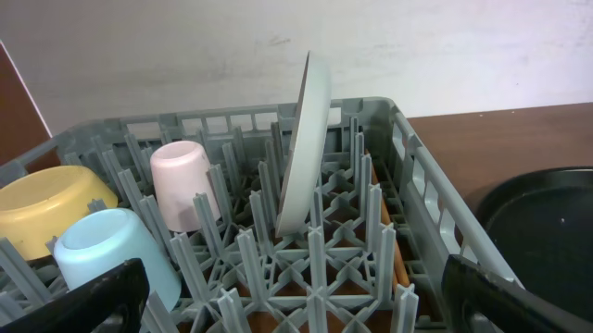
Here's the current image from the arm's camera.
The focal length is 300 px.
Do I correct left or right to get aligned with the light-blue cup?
left
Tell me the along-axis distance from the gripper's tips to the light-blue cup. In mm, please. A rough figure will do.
95
